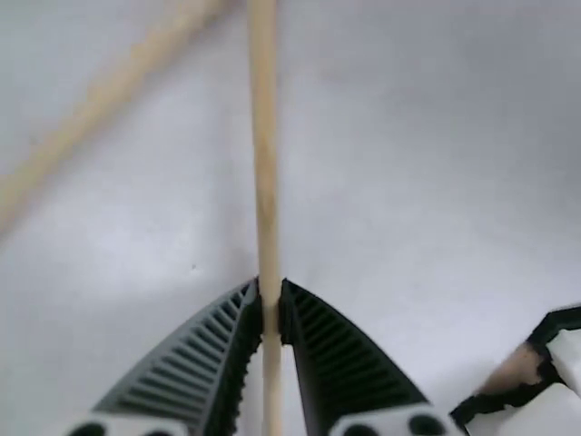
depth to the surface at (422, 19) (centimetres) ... 10
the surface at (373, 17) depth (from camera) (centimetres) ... 10
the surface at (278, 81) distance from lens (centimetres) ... 11
